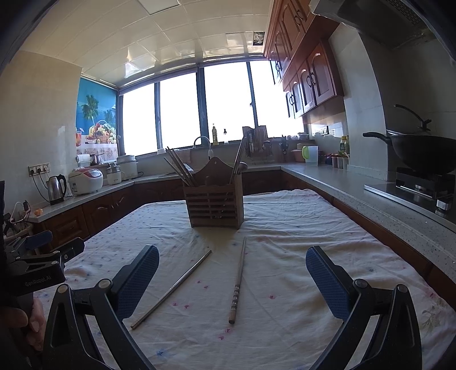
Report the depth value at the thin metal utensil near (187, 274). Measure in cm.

~26.8 cm

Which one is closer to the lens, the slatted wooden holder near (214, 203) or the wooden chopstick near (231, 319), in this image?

The wooden chopstick

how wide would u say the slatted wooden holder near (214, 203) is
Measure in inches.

~6.2 in

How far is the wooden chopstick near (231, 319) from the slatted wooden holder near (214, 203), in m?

~0.306 m

